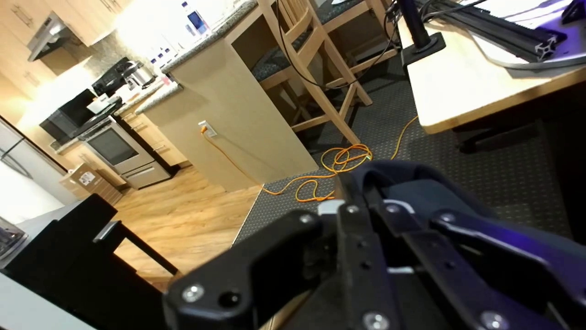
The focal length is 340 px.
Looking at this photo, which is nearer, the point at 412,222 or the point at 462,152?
the point at 412,222

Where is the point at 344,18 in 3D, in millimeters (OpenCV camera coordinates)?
(248, -731, 1664)

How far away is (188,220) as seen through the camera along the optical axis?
2.040 m

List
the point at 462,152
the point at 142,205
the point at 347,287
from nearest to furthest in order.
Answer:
the point at 347,287 < the point at 462,152 < the point at 142,205

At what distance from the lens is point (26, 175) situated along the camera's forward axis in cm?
283.5

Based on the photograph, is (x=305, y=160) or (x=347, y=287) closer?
(x=347, y=287)

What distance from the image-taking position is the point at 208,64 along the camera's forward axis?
1.454 metres

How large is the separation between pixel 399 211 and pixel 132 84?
2677 mm

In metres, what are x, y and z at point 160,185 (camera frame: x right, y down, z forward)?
(-1.102, 0.161, 2.747)

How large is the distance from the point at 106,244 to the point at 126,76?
1562mm

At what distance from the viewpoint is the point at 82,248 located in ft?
3.982

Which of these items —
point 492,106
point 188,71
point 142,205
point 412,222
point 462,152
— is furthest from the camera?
point 142,205

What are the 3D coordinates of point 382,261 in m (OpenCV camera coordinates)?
(0.024, 0.026, 0.092)

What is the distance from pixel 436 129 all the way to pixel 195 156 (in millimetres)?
1630

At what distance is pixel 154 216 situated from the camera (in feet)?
7.828

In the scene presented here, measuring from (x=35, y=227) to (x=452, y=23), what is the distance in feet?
4.806

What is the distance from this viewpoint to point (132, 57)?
234.3 cm

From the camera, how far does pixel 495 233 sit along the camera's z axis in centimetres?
11.2

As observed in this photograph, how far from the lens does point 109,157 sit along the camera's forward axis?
269.8 centimetres

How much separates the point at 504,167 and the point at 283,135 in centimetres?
91.1

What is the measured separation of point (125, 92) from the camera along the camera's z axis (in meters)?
2.472

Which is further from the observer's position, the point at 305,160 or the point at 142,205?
the point at 142,205

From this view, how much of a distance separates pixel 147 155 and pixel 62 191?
3.391 feet
